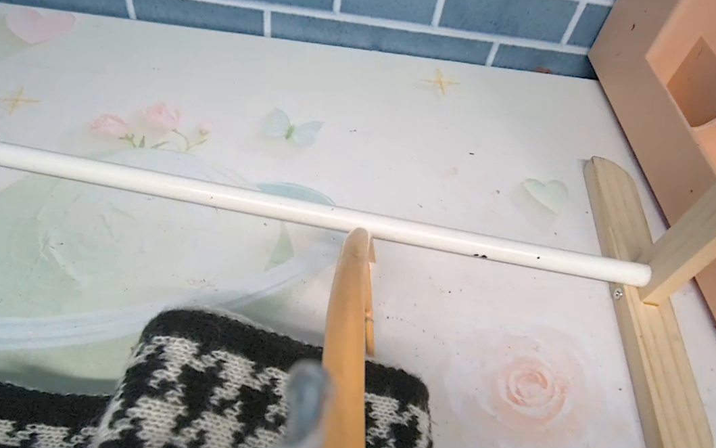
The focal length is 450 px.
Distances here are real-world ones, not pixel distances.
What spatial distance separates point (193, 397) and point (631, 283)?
267mm

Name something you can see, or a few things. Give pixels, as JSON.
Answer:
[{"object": "orange-tan hanger", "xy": [346, 371]}]

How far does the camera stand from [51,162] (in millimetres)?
289

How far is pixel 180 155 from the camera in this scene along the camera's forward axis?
320 mm

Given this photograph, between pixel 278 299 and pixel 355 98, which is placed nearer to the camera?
pixel 278 299

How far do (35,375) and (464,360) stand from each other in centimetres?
22.2

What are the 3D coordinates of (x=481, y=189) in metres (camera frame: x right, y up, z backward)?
(0.089, 0.020, -0.345)

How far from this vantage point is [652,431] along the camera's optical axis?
0.234 m

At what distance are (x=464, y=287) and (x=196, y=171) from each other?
0.625ft

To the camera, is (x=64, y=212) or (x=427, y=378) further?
(x=64, y=212)

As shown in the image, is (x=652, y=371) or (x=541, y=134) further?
(x=541, y=134)

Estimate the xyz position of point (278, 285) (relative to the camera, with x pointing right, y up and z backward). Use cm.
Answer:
(-4.7, -3.5, -26.1)

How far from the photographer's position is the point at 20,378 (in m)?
0.205

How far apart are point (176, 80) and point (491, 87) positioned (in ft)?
0.872

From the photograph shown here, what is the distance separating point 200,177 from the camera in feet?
1.013

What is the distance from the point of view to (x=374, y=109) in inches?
15.14

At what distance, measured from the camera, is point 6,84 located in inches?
13.39

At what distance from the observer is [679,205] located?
337mm
